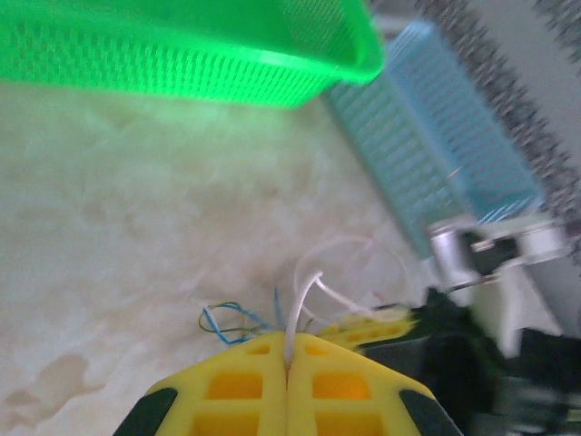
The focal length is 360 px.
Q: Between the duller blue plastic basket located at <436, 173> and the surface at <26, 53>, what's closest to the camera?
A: The surface at <26, 53>.
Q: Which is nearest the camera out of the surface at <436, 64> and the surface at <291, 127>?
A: The surface at <291, 127>.
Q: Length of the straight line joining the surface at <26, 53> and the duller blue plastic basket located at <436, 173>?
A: 0.346m.
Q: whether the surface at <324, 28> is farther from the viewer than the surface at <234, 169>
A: Yes.
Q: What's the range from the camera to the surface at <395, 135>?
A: 0.381m.
